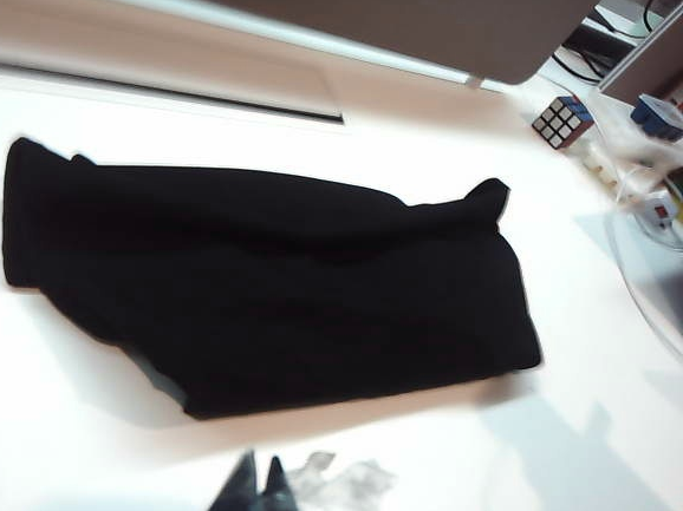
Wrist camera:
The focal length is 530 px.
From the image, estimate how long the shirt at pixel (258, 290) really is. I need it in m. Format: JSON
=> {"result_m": 0.426}
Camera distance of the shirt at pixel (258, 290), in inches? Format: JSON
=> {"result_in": 14.2}
